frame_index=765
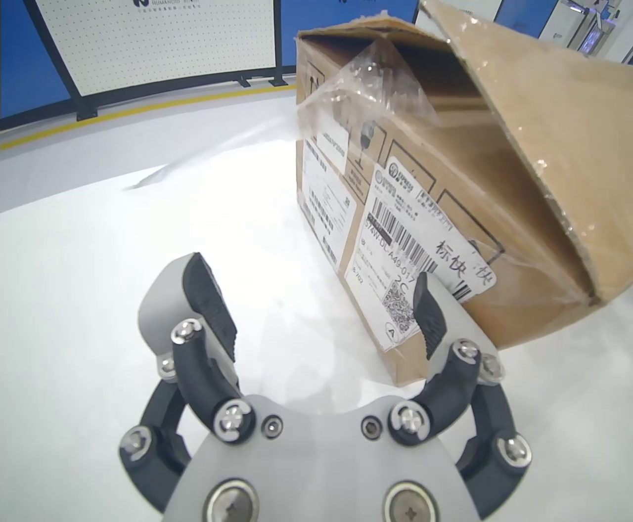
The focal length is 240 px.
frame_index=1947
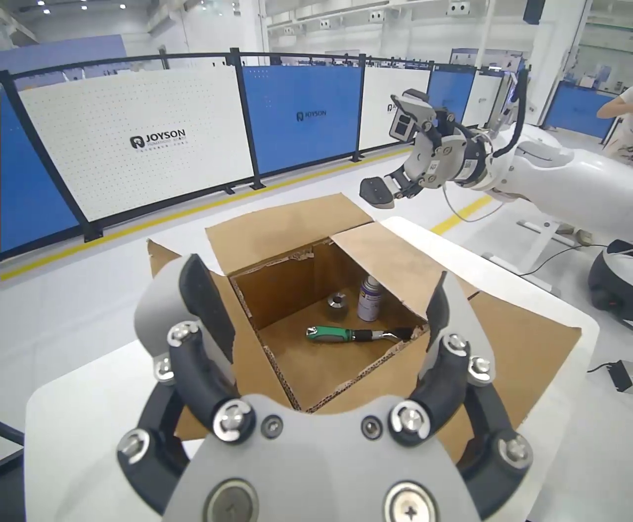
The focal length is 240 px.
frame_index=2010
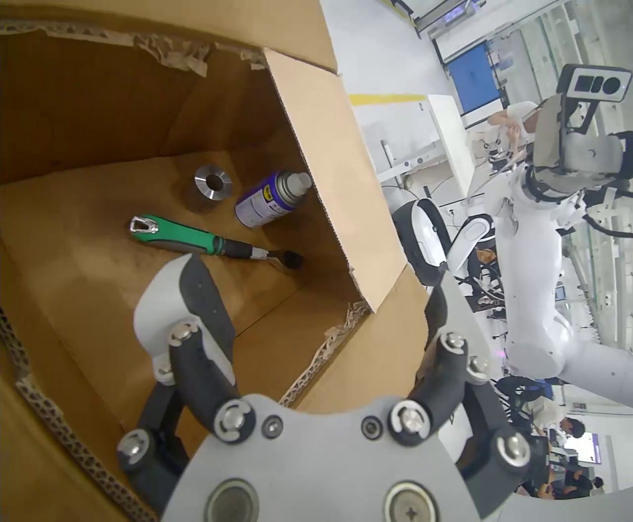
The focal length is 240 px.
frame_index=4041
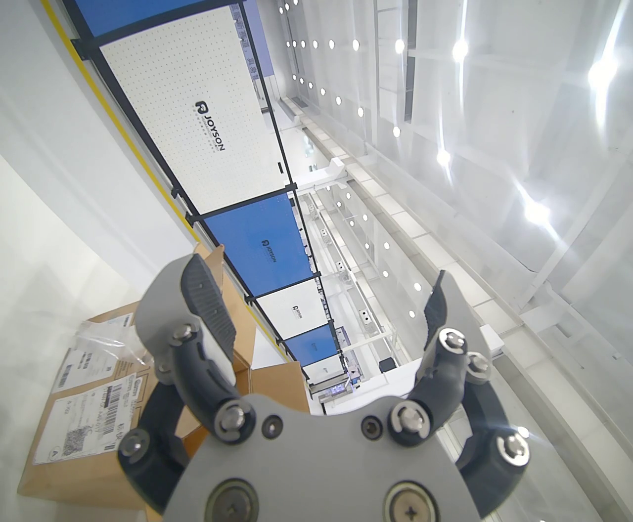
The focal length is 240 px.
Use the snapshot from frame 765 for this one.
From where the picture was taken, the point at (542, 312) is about seven centimetres away.
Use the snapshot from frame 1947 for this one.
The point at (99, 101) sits one hundred forty-nine centimetres from the camera.
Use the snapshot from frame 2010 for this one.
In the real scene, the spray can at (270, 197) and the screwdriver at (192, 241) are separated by nine centimetres, point to point.
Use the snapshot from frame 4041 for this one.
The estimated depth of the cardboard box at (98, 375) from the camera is twenty-eight centimetres.
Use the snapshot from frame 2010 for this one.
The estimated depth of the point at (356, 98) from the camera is two hundred eleven centimetres.
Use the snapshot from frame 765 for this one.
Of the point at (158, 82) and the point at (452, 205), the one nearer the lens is the point at (452, 205).
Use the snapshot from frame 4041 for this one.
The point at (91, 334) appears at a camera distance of thirty-three centimetres.
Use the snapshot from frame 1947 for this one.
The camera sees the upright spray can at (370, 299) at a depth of forty-three centimetres.
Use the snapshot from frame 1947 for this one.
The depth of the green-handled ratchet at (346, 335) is forty-four centimetres.
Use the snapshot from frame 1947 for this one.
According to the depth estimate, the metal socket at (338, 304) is forty-five centimetres from the camera.
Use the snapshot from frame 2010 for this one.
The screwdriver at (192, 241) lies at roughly twenty-four centimetres from the camera.
